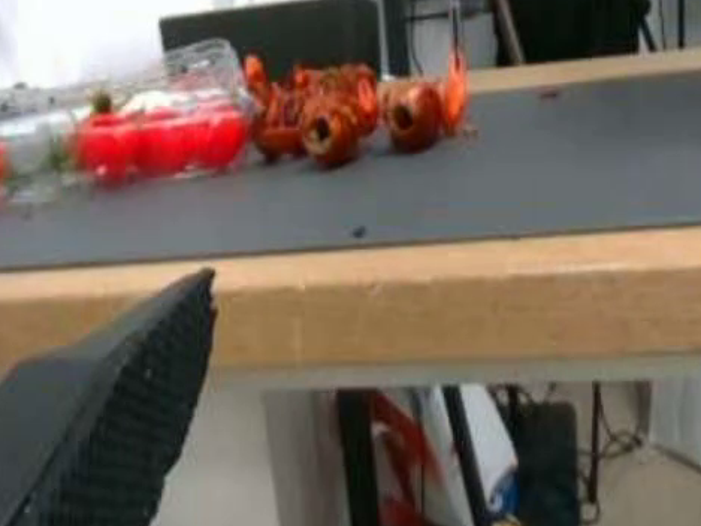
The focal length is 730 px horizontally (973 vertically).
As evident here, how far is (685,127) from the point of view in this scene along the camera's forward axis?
35.8cm

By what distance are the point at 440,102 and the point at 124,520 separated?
33.1cm

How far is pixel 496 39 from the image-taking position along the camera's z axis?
250.4cm

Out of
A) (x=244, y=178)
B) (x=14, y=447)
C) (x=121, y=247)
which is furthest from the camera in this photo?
(x=244, y=178)

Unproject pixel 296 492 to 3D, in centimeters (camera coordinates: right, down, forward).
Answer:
(-7.8, 26.8, 115.0)

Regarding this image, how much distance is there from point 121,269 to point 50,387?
19.7 centimetres

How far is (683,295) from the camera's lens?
0.656ft

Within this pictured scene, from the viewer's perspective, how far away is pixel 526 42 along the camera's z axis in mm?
2598

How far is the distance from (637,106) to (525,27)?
227.0cm

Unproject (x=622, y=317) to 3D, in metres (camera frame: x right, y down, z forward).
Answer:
(0.081, 0.012, 0.207)

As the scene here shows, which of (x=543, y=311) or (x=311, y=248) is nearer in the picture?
(x=543, y=311)

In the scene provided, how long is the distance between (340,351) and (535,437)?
4.418 feet

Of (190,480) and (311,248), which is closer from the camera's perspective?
(311,248)

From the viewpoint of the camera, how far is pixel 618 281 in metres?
0.206

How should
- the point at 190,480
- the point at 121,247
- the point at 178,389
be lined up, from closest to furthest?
the point at 178,389, the point at 121,247, the point at 190,480

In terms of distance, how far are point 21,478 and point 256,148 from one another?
14.06 inches

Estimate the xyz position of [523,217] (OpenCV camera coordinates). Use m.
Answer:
(0.065, -0.013, 0.261)

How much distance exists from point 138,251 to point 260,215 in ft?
0.168

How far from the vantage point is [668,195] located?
9.98 inches

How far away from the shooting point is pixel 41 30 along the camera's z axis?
1019 millimetres

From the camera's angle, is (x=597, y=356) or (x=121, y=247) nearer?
(x=597, y=356)

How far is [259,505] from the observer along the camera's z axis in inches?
42.91

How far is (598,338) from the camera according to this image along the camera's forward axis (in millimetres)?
211
